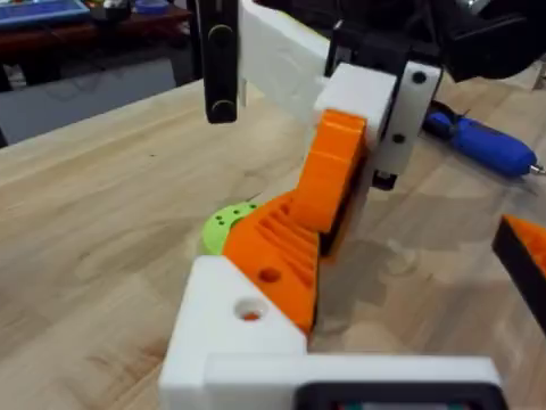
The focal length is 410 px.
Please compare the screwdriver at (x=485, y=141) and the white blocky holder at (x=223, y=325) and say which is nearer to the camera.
the white blocky holder
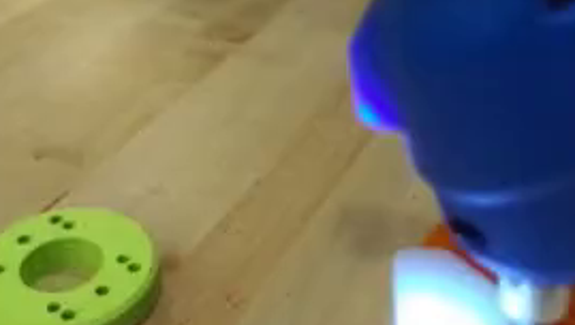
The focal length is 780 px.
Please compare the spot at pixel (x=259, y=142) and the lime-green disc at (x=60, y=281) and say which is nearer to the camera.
the lime-green disc at (x=60, y=281)
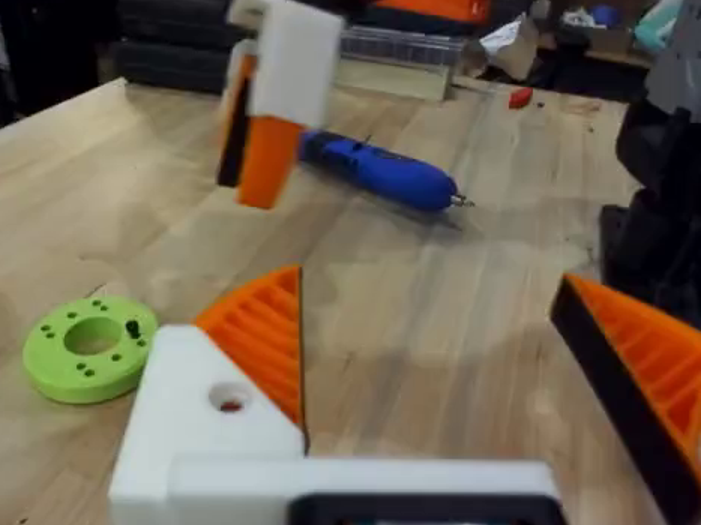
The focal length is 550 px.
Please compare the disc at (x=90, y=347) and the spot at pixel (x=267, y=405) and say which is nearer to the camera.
the spot at pixel (x=267, y=405)
